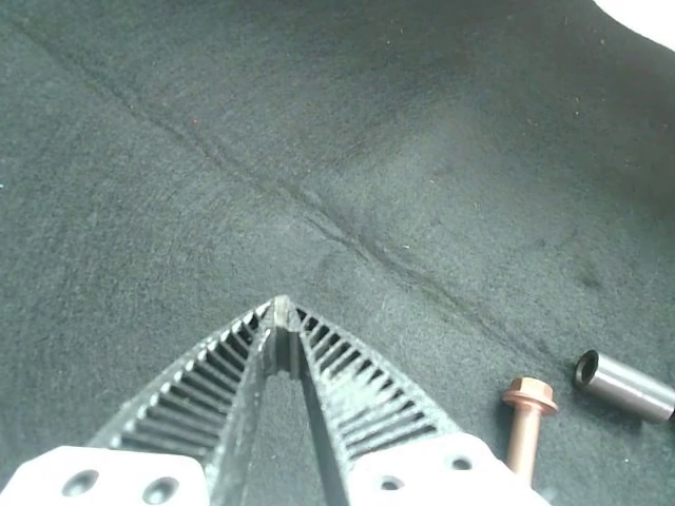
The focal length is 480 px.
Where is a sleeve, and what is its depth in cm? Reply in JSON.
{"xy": [622, 387], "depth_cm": 19.5}
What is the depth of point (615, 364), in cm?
19.9
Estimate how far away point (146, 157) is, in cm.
22.5
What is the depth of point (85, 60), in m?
0.249
